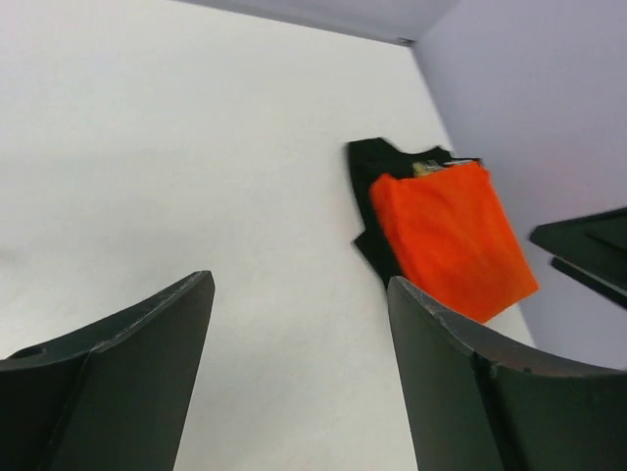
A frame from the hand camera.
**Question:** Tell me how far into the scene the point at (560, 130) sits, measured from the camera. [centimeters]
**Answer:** 54.4 centimeters

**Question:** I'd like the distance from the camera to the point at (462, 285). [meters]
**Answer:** 0.465 meters

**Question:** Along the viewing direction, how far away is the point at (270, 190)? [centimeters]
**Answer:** 41.0 centimeters

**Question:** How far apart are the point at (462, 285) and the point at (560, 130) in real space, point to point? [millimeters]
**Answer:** 285 millimeters

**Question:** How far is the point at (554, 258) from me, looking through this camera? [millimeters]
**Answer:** 351 millimeters

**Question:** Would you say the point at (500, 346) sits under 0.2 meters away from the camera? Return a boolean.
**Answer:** true

